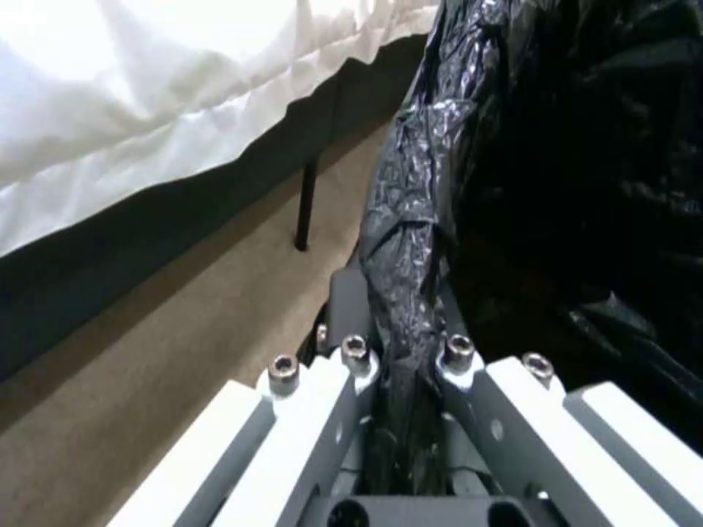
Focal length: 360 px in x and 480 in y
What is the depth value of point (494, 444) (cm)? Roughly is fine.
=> Roughly 8 centimetres from the viewpoint.
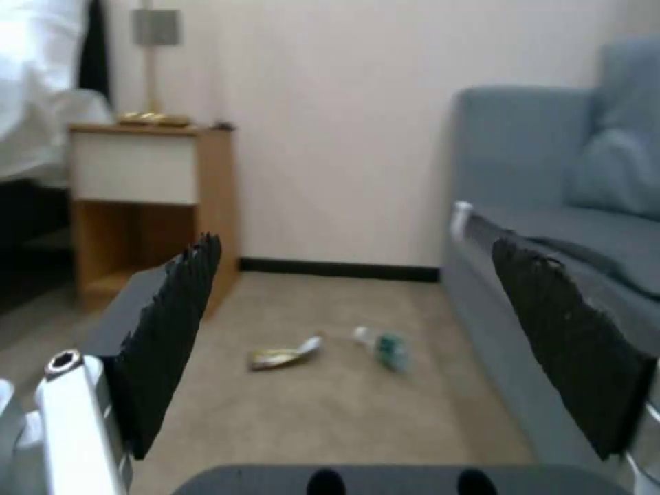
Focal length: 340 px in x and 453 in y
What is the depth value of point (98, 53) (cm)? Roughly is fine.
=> Roughly 128 centimetres from the viewpoint.
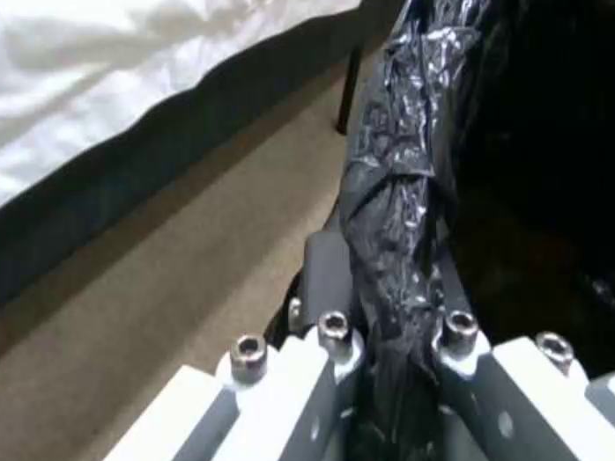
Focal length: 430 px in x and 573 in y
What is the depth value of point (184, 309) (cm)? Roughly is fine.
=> Roughly 63 centimetres from the viewpoint.
